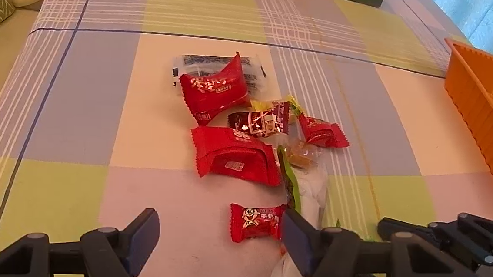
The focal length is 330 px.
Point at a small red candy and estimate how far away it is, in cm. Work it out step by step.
Location: (212, 93)
Opposite edges: (185, 103), (245, 79)
Span in pixels = √((245 − 185)² + (103 − 79)²) = 65 px
Physical span ≈ 5.4 cm
Depth = focal length × physical span / span in pixels = 330 × 5.4 / 65 = 27.4 cm
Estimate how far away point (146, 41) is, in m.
0.33
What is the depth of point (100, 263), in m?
0.08
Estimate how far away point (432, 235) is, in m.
0.18
